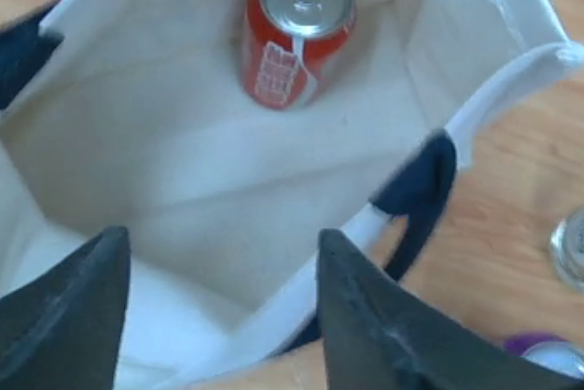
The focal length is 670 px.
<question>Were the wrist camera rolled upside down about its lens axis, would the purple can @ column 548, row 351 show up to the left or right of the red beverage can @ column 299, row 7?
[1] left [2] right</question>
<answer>1</answer>
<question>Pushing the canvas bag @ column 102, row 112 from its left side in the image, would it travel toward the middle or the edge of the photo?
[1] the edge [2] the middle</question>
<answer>2</answer>
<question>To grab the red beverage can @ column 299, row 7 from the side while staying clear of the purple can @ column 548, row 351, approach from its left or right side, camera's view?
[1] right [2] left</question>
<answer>2</answer>
